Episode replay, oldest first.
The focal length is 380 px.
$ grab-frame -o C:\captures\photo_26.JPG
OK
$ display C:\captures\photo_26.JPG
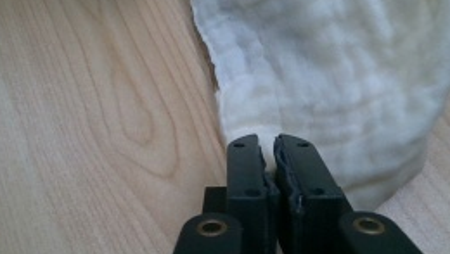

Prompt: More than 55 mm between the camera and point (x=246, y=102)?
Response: Yes.

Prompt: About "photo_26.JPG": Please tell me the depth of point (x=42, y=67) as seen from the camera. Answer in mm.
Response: Approx. 132 mm.

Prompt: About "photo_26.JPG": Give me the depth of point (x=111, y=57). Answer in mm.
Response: Approx. 133 mm.

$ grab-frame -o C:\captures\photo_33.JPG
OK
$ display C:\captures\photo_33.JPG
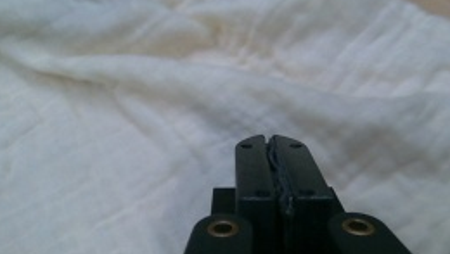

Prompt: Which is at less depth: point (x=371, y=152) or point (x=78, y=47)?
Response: Point (x=371, y=152).

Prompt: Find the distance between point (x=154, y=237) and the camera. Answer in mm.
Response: Approx. 137 mm.

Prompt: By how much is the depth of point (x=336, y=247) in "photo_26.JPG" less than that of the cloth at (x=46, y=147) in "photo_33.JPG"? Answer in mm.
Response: 95 mm.

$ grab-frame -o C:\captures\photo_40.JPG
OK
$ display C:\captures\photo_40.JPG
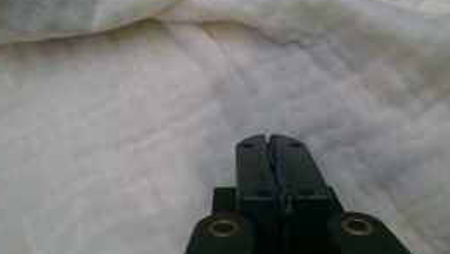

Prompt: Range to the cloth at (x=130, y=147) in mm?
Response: Approx. 124 mm.

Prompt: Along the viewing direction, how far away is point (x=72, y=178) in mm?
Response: Approx. 122 mm.

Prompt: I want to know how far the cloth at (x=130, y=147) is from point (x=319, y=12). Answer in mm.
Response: Approx. 79 mm.

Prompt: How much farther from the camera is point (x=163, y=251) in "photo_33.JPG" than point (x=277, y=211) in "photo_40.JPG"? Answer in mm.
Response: 59 mm.

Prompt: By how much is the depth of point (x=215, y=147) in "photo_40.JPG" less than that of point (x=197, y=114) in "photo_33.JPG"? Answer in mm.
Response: 39 mm.

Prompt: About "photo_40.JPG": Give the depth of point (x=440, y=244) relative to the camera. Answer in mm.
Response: Approx. 101 mm.

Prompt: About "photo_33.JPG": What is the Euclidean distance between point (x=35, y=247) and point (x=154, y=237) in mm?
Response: Approx. 46 mm.

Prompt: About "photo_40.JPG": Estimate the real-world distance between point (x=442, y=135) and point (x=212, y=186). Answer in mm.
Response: Approx. 72 mm.

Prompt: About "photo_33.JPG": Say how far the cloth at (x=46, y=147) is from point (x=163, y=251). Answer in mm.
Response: Approx. 70 mm.

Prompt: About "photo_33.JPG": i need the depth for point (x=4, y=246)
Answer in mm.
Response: Approx. 143 mm.

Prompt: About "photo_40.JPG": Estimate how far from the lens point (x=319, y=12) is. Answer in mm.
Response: Approx. 131 mm.

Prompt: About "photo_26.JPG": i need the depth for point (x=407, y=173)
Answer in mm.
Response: Approx. 104 mm.

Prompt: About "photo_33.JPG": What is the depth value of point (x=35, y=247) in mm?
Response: Approx. 141 mm.

